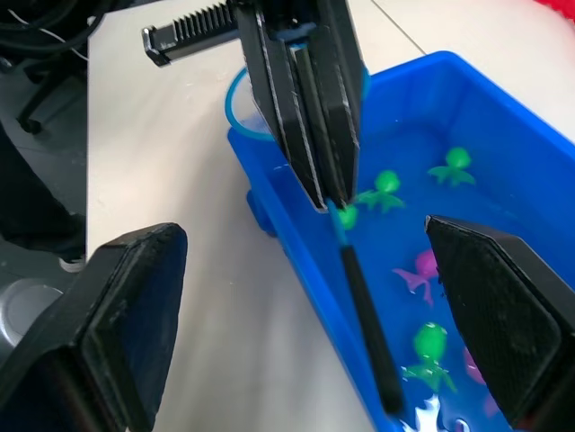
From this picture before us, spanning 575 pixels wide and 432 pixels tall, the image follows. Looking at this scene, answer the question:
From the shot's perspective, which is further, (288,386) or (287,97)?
(288,386)

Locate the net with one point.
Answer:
[364, 297]

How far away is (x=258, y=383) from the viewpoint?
0.234 m

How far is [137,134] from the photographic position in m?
0.391

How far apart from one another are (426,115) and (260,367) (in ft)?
0.832

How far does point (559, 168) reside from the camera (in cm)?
22.5

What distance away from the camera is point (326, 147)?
9.9cm

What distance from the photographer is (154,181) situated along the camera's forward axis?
0.348m

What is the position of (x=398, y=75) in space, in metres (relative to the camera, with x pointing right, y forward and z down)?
(0.085, 0.271, -0.107)

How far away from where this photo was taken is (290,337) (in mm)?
247

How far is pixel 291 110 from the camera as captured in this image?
99mm

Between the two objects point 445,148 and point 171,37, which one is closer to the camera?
point 171,37

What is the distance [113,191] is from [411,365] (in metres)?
0.304

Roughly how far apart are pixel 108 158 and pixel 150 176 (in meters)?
0.062

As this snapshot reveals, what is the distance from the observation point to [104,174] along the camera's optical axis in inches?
14.17

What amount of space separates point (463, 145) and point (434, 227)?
0.775ft

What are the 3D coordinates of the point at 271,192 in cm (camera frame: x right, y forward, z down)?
(-1.0, 21.9, -1.3)

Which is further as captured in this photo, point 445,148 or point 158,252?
point 445,148
